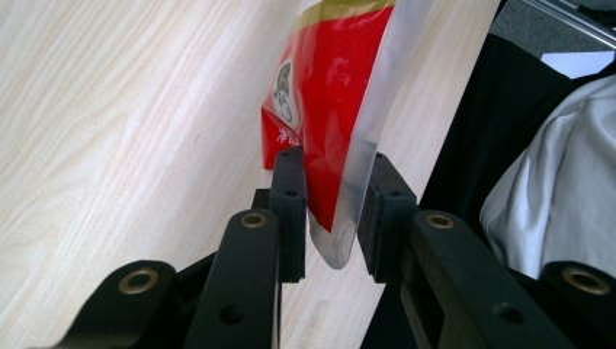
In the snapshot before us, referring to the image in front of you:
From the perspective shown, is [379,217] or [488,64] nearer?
[379,217]

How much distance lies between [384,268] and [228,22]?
258 mm

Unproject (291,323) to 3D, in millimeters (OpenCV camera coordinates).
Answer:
(-12, 107, 227)

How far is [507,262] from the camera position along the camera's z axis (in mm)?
292

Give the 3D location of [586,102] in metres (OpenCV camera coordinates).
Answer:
(0.289, -0.075, 0.326)

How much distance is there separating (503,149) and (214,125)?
314 millimetres

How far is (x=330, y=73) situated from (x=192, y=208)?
0.620ft

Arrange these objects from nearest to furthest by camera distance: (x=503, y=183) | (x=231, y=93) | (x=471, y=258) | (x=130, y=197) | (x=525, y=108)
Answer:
(x=471, y=258) < (x=130, y=197) < (x=231, y=93) < (x=503, y=183) < (x=525, y=108)

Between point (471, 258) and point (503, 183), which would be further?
point (503, 183)

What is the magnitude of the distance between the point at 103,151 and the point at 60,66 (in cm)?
8.1

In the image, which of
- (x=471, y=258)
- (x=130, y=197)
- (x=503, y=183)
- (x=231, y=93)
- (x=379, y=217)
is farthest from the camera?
(x=503, y=183)

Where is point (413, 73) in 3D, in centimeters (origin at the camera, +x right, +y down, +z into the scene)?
(9.4, -9.0, 28.0)

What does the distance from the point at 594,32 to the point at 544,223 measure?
4.065 feet

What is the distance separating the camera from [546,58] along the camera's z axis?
911 mm

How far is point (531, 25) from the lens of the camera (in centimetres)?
107.9

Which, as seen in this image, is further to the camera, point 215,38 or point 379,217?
point 215,38

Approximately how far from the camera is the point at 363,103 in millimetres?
74

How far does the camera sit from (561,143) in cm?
30.5

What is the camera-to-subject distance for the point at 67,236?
8.76 inches

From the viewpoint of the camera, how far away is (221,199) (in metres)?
0.239

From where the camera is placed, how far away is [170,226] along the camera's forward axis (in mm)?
231

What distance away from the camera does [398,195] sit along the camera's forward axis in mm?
83

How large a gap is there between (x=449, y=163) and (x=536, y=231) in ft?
0.373
